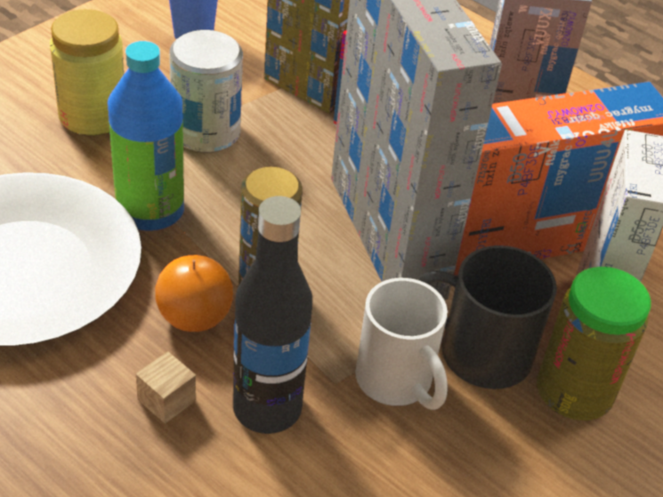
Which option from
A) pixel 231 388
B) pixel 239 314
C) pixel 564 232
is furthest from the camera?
pixel 564 232

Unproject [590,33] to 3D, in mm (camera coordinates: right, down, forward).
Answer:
(643, -534, 2769)

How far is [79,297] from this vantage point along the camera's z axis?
1024 mm

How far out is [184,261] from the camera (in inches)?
38.91

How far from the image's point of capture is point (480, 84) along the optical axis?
88.0 cm

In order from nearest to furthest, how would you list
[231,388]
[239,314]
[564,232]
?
[239,314] < [231,388] < [564,232]

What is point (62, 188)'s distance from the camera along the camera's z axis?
3.622 ft

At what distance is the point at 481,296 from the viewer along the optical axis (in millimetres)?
1027

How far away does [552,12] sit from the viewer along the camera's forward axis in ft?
3.782

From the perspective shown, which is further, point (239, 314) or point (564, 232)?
point (564, 232)

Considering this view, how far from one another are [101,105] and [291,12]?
226mm

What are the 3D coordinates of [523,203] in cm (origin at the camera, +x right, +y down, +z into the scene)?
(18.0, -4.2, 104.4)

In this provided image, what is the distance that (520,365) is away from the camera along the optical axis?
0.979 meters

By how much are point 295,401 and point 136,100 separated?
0.306m

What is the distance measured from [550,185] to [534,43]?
214 mm

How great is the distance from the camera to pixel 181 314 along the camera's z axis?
3.198 feet

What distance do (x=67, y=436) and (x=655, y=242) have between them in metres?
0.515

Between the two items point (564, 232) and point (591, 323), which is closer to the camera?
point (591, 323)

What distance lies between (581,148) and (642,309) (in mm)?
185

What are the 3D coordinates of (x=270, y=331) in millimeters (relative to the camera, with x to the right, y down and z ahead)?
(-47, 63, 847)

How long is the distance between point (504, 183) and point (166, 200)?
1.058 ft

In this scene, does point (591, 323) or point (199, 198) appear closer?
point (591, 323)

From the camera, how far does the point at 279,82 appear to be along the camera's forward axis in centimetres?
127.2
